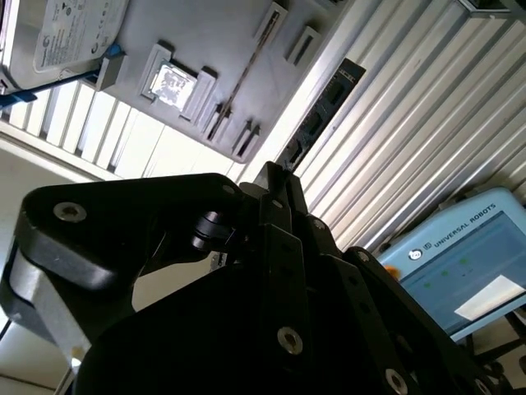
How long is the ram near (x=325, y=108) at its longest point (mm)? In real life, the ram near (x=325, y=108) is about 54 mm long.
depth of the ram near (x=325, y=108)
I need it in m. From the lens, the ram near (x=325, y=108) is about 0.144 m away.
